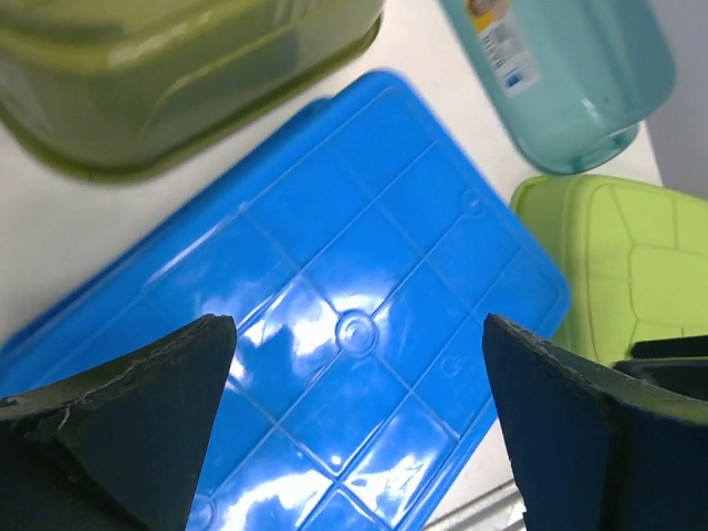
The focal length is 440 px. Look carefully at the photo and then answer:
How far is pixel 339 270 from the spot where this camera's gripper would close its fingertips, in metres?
0.135

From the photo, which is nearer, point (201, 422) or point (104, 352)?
point (201, 422)

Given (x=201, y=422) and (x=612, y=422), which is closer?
(x=612, y=422)

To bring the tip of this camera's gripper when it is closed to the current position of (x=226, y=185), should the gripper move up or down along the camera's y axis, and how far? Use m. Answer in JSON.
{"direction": "up", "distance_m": 0.070}

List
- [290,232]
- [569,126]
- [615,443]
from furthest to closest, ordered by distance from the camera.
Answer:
[569,126] → [290,232] → [615,443]

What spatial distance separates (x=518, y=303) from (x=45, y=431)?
32.3cm

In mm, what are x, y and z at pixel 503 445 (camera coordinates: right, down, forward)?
(161, 188, 463)

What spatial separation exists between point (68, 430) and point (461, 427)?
0.910ft

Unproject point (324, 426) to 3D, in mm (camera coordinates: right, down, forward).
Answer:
(-18, 96, 265)

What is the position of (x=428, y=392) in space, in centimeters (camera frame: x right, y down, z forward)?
(5.1, 8.4, 29.6)

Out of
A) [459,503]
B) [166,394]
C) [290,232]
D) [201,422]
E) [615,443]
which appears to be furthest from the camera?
[459,503]

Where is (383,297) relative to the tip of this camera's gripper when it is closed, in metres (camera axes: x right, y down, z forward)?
(0.019, 0.000, 0.143)

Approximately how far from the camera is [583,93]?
0.472m

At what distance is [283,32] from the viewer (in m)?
0.326

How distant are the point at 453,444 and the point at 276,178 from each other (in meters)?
0.215

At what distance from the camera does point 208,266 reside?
0.252m

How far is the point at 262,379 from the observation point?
0.838 feet

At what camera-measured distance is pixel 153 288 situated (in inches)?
9.35

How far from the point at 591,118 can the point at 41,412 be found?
547 mm

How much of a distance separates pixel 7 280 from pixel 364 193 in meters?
0.272

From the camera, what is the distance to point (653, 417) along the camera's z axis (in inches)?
2.49

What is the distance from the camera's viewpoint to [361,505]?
268 mm

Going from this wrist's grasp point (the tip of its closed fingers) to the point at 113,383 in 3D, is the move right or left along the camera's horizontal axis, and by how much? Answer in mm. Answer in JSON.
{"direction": "left", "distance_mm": 48}

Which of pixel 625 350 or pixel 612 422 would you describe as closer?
pixel 612 422

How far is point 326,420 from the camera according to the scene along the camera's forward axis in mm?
266

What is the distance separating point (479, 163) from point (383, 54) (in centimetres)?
16.1

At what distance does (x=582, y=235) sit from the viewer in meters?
0.440
